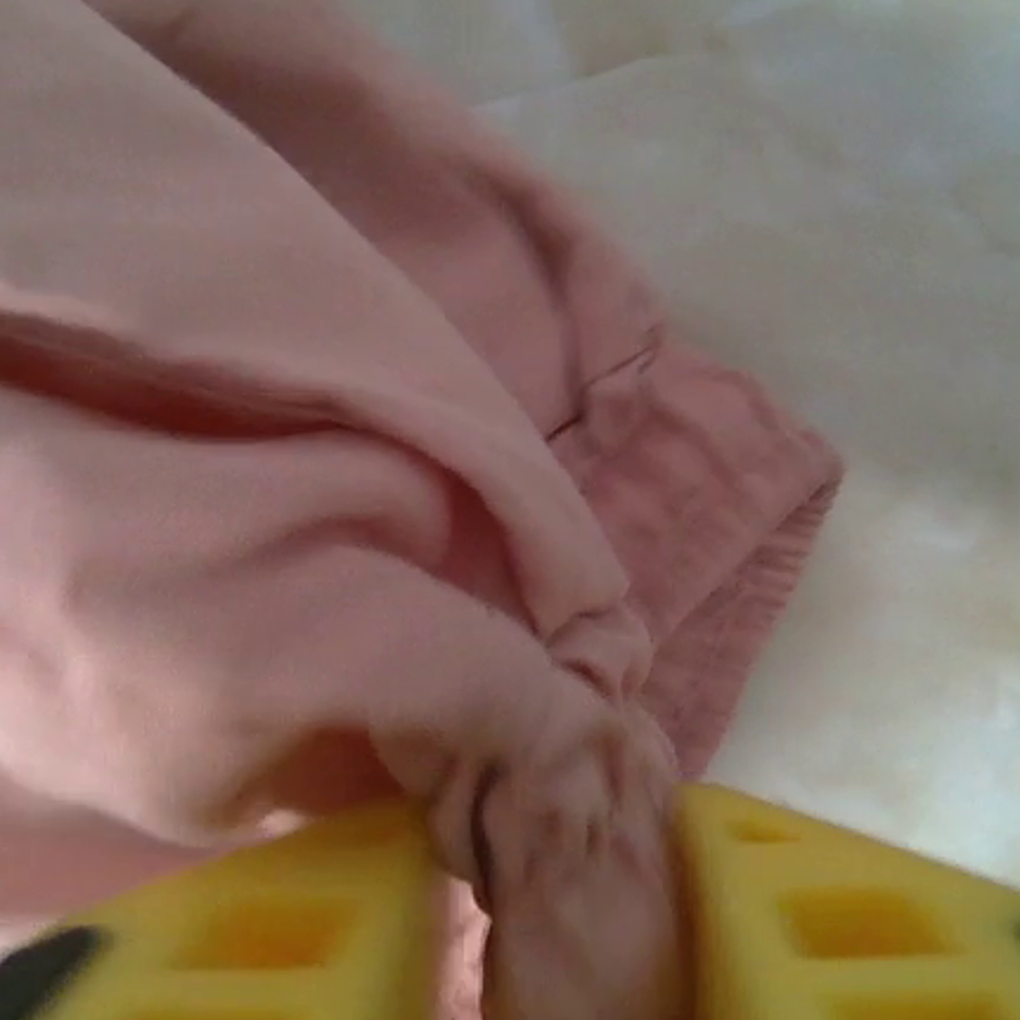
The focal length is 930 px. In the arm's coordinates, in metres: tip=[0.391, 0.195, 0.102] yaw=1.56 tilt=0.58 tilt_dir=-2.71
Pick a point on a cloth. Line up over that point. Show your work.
Cloth: at (266, 467)
Going straight down, the gripper lands at: (565, 830)
Offset right in the image: about -0.021 m
Offset up in the image: about 0.036 m
Image right, in the arm's axes = (cos(yaw), sin(yaw)) = (cos(1.56), sin(1.56)) = (0.011, 1.000)
Image up, in the arm's axes = (-sin(yaw), cos(yaw)) = (-1.000, 0.011)
Move = offset right * image right + offset up * image up = -0.021 * (0.011, 1.000) + 0.036 * (-1.000, 0.011) = (-0.036, -0.021) m
Target = tip + move = (0.391, 0.195) + (-0.036, -0.021) = (0.355, 0.174) m
Length of the move = sqrt((-0.036)^2 + (-0.021)^2) = 0.042 m
Lined up before moving (within 0.02 m)? 0.042 >= 0.02, so no
